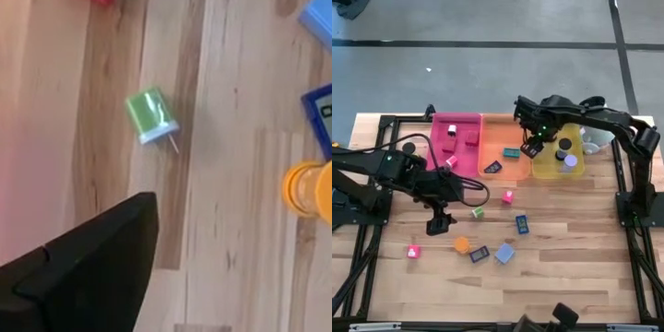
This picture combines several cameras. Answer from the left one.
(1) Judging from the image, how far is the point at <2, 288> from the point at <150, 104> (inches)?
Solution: Somewhere around 9.8 in.
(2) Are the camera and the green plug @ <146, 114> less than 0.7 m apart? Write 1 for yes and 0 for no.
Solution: 1
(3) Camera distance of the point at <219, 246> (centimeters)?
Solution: About 33.2 cm.
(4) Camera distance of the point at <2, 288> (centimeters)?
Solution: I'd say 6.7 cm.
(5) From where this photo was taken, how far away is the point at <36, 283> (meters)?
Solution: About 0.068 m from the camera.
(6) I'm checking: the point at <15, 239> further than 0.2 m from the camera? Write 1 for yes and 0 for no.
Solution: 1
